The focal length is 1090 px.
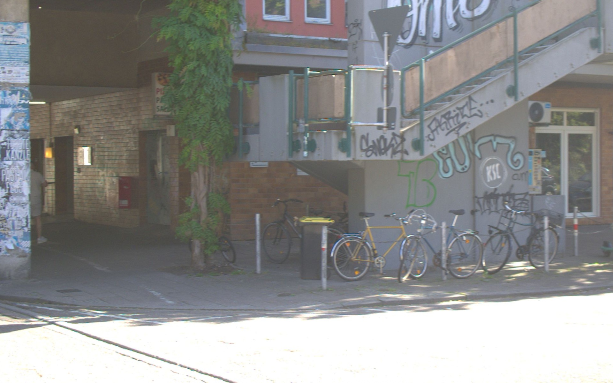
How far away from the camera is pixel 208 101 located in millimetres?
17019

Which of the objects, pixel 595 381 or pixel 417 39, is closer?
pixel 595 381

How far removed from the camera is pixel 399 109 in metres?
15.7

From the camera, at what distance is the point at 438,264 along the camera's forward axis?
54.7ft

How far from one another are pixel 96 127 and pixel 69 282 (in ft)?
39.5

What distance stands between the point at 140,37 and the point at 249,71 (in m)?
5.08

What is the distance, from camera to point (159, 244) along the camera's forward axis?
71.3 ft

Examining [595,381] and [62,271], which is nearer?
[595,381]

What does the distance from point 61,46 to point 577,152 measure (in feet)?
40.2

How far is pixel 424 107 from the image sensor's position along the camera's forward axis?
16.2m

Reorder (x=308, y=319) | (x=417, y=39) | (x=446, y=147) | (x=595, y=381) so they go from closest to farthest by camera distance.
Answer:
1. (x=595, y=381)
2. (x=308, y=319)
3. (x=446, y=147)
4. (x=417, y=39)

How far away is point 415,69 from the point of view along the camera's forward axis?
17.8 meters

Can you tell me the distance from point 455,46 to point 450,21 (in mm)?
423

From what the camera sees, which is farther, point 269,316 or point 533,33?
point 533,33

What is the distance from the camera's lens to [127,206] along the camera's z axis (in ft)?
84.2

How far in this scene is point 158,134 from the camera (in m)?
25.2

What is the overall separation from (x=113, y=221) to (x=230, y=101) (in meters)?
11.1

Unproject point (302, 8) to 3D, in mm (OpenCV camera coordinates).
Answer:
(-42, -4617, 28428)

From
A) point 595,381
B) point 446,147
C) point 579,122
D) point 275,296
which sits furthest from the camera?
point 579,122

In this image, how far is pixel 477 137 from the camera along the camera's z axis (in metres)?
18.6

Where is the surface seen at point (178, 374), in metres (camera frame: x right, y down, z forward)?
(-1.05, 1.54, 9.07)

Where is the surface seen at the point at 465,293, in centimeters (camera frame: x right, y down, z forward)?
(224, 147, 1527)

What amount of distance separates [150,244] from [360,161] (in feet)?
24.5
